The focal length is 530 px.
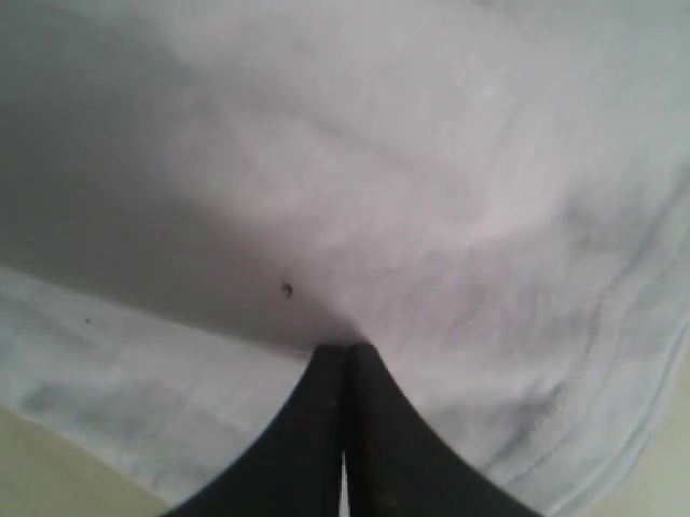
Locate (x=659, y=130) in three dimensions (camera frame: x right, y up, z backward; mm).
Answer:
(74, 25, -126)

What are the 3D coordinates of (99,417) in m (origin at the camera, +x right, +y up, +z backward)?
(-0.054, -0.040, -0.118)

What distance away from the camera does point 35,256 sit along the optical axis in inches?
4.45

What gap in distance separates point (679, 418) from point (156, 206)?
140 mm

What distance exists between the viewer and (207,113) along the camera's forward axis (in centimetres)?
11.2

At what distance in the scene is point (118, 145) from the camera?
0.362ft

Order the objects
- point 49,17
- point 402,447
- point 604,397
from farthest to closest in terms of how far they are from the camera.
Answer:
point 604,397, point 49,17, point 402,447

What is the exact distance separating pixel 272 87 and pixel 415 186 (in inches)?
1.50

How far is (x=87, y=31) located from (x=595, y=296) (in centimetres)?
12.8

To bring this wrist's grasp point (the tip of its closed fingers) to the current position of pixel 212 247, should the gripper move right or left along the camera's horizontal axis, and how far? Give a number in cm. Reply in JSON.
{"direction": "left", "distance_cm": 3.0}

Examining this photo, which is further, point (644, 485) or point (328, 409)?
point (644, 485)

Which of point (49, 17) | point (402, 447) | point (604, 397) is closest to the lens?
point (402, 447)

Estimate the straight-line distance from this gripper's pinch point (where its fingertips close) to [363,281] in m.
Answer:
0.024

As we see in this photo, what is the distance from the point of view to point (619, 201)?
129 millimetres

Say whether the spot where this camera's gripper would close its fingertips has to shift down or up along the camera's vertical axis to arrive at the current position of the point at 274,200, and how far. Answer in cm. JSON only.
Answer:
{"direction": "up", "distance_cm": 4.2}

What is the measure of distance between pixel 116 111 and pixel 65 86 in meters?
0.011

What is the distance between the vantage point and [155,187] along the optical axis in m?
0.112

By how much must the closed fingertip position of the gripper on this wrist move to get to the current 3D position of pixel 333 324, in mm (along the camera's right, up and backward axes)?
(-4, 14, 0)

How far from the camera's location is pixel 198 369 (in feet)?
0.391

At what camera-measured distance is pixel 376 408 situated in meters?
0.088

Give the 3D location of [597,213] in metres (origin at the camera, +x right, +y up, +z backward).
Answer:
(0.061, 0.006, -0.129)

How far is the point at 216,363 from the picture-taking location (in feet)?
0.392

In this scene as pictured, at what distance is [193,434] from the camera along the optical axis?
120 mm

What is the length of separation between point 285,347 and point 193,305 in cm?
2.2

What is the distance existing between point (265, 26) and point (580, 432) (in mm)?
122

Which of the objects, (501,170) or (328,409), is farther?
(501,170)

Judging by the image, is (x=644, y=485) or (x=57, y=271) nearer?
(x=57, y=271)
